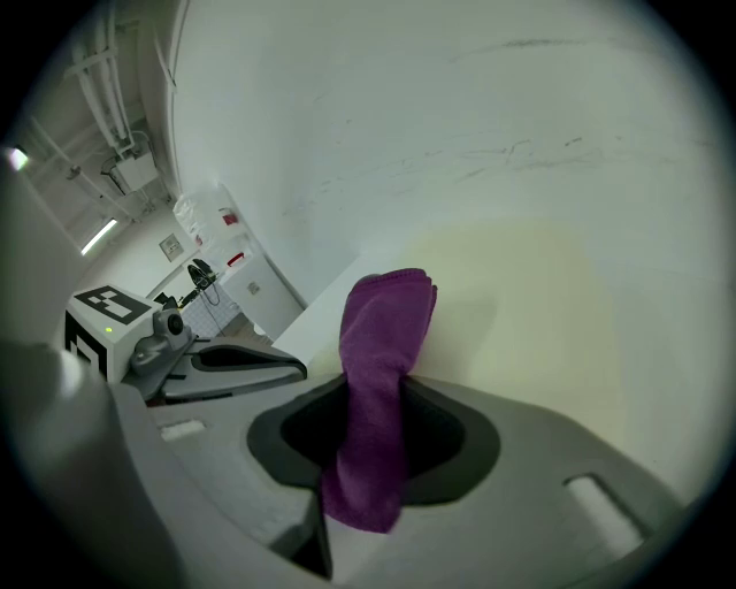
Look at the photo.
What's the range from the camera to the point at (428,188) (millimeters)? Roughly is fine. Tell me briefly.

The camera is 261 mm from the point at (428,188).

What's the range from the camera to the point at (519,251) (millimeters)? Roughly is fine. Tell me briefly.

The camera is 178 mm from the point at (519,251).

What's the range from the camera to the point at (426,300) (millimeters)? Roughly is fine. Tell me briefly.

The camera is 109 mm from the point at (426,300).

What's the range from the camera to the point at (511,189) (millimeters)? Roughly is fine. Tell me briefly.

The camera is 187 mm from the point at (511,189).

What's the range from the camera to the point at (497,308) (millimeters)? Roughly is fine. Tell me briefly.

The camera is 138 mm from the point at (497,308).

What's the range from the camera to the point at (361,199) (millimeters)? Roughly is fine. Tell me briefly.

The camera is 350 mm from the point at (361,199).

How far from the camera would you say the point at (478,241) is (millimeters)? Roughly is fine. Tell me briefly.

Estimated at 223 mm.

